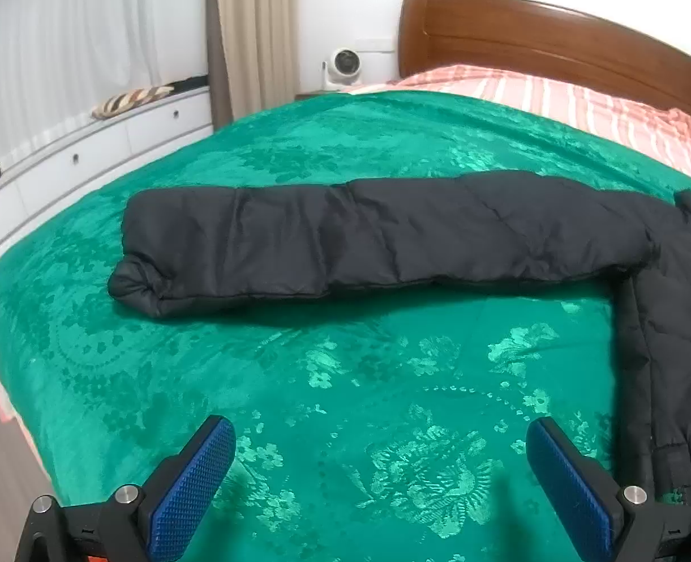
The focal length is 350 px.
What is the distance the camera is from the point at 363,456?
0.13 meters

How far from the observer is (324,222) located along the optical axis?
0.23m

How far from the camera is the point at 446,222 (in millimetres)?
235

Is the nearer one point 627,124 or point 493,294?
point 493,294

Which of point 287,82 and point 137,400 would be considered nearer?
point 137,400

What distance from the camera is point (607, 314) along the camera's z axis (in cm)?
18.1

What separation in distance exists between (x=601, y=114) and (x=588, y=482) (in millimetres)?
1588

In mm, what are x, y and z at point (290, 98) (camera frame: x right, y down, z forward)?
(-381, -1190, 2037)

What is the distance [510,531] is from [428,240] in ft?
0.56

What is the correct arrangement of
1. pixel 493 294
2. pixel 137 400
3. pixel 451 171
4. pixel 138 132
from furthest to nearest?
pixel 138 132 → pixel 451 171 → pixel 493 294 → pixel 137 400

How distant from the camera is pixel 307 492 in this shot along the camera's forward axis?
0.11 m

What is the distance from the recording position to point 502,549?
0.09 meters

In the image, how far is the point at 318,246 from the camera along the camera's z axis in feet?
0.71

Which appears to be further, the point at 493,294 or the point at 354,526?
the point at 493,294

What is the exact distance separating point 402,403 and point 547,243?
0.16 metres

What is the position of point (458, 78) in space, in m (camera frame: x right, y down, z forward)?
(0.516, -1.003, 1.428)

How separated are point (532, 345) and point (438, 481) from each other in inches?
3.67

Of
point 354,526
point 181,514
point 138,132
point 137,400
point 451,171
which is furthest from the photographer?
point 138,132

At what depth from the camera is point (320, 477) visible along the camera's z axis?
11.9 centimetres

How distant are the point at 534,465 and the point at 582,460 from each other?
24 millimetres

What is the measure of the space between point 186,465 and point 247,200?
21.0 cm

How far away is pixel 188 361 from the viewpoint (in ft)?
0.55

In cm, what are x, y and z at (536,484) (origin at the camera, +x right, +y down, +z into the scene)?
(7.6, 8.0, 10.6)
